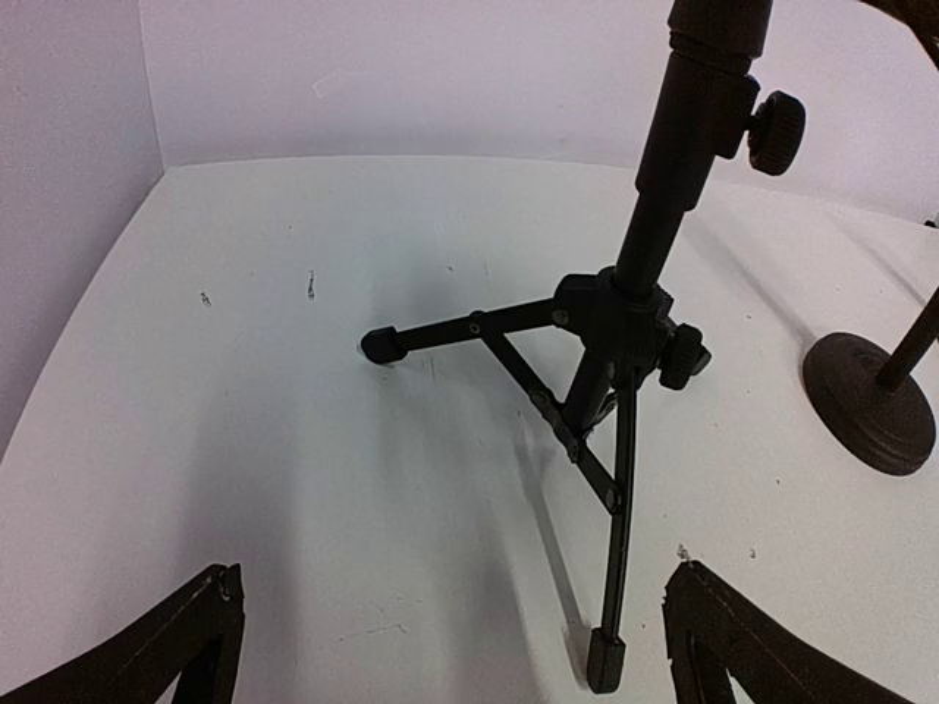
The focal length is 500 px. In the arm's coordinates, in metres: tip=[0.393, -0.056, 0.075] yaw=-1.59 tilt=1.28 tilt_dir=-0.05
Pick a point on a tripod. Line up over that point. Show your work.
Tripod: at (614, 308)
Spot straight below the gripper: (433, 666)
Gap right in the picture: about 0.047 m
Gap up in the picture: about 0.084 m
Picture right, in the arm's axes = (cos(yaw), sin(yaw)) = (cos(-1.59), sin(-1.59)) = (-0.019, -1.000)
Picture up, in the arm's axes = (-sin(yaw), cos(yaw)) = (1.000, -0.019)
Move = gap right * picture right + gap up * picture up = 0.047 * (-0.019, -1.000) + 0.084 * (1.000, -0.019) = (0.083, -0.049) m
New position = tip + move = (0.393, -0.056) + (0.083, -0.049) = (0.476, -0.105) m
Length of the move = sqrt(0.083^2 + (-0.049)^2) = 0.096 m
Lined up before moving (within 0.02 m)? 0.096 >= 0.02, so no
